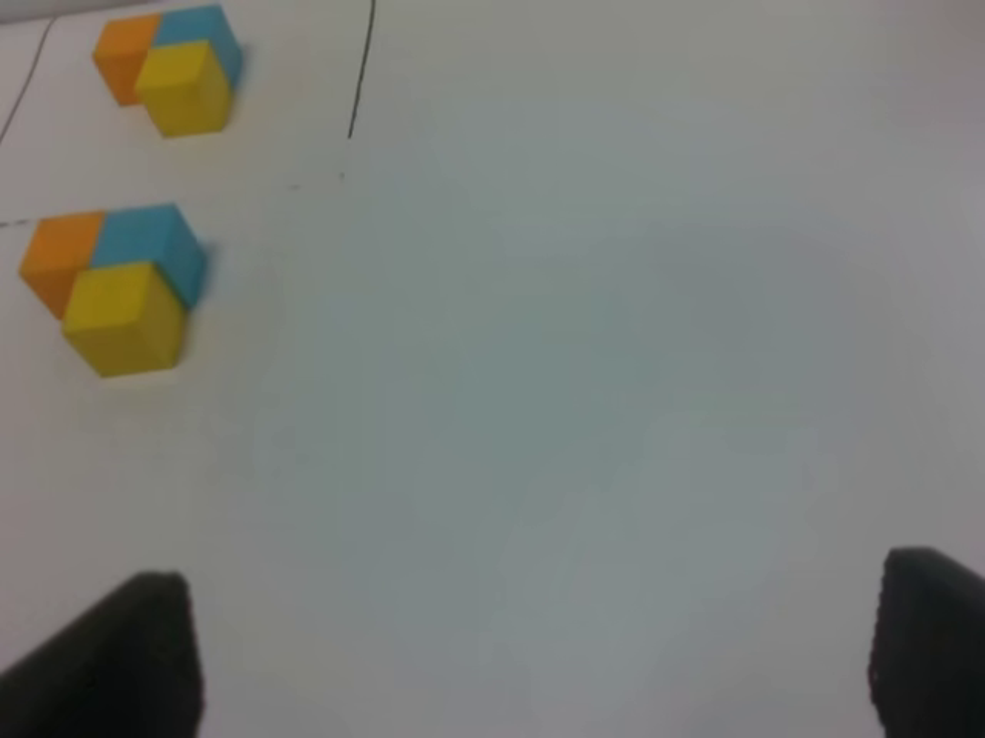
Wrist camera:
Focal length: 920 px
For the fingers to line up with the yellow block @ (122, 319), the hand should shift 17 centimetres left.
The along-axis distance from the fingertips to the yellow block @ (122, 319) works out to 31 centimetres.
